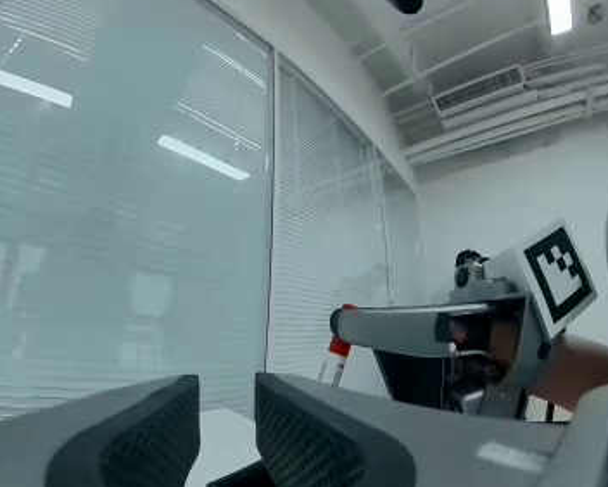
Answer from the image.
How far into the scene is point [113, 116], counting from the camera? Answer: Maybe 502 mm.
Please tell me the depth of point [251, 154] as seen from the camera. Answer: 893 mm.
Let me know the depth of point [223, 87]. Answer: I'd say 841 mm.
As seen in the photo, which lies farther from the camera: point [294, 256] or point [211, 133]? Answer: I think point [294, 256].
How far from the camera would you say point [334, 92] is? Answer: Around 1667 mm.
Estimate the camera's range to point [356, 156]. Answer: It's roughly 1713 mm from the lens.
